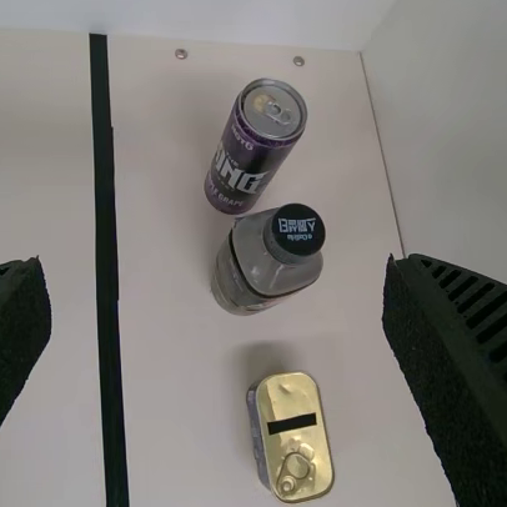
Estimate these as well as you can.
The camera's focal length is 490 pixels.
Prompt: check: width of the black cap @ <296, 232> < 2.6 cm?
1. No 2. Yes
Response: 1

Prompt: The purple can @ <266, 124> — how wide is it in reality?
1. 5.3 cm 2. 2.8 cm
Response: 1

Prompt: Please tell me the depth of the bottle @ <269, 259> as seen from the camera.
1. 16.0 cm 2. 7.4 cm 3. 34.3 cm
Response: 3

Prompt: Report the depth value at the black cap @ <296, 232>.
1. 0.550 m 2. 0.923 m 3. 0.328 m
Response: 3

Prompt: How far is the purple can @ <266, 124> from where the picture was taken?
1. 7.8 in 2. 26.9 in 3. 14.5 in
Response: 3

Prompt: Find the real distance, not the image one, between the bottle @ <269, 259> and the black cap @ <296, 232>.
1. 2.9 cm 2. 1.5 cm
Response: 1

